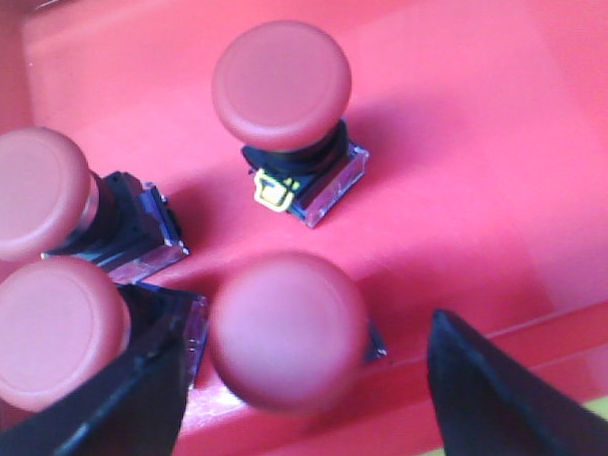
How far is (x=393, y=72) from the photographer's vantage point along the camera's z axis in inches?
8.36

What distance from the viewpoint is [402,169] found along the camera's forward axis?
0.201 meters

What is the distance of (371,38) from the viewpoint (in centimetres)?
21.8

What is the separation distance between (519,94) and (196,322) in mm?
157

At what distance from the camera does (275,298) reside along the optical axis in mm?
117

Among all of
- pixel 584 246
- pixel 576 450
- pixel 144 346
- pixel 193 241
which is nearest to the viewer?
pixel 576 450

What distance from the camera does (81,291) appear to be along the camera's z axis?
0.125 m

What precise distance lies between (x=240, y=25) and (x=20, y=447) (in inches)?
8.07

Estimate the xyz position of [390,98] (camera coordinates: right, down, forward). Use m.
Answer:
(0.037, -0.055, 0.210)

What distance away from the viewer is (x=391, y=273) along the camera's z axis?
0.191 metres

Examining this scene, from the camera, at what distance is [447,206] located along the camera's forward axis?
0.194 meters

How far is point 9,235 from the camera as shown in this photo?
0.438ft

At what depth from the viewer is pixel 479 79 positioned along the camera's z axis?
206mm

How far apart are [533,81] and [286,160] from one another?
0.118 meters

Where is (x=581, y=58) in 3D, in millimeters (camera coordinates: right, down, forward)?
(114, -69, 202)

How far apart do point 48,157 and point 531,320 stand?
0.167m

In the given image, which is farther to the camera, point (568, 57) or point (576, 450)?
point (568, 57)

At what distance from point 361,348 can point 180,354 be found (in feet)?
0.131

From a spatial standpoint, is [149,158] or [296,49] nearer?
[296,49]

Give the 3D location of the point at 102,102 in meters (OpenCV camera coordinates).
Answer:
(-0.094, -0.058, 0.230)

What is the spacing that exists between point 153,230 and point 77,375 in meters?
0.066

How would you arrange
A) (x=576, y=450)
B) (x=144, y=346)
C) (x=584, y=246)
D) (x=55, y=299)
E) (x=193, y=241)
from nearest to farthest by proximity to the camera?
1. (x=576, y=450)
2. (x=144, y=346)
3. (x=55, y=299)
4. (x=584, y=246)
5. (x=193, y=241)

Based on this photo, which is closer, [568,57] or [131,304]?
[131,304]
